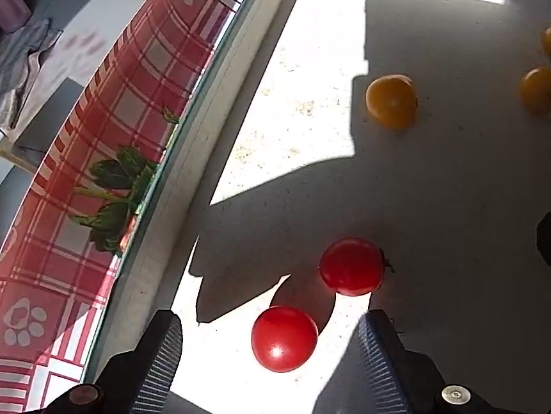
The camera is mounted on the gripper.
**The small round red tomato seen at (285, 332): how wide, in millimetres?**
20 mm

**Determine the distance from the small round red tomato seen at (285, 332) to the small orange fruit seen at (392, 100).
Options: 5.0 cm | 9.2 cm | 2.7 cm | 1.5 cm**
9.2 cm

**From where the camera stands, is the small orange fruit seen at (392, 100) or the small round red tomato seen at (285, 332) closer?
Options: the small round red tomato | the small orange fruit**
the small round red tomato

